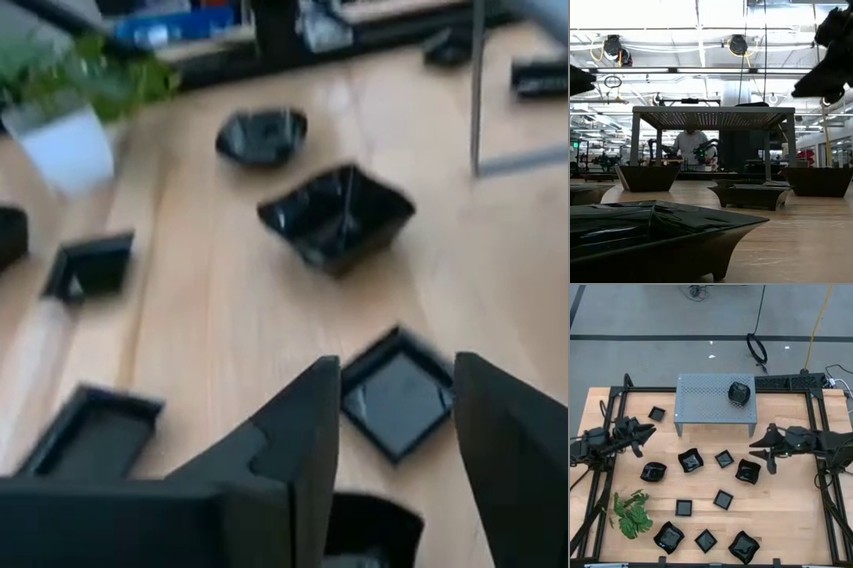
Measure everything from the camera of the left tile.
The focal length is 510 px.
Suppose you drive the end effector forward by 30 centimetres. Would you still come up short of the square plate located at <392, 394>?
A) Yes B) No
B

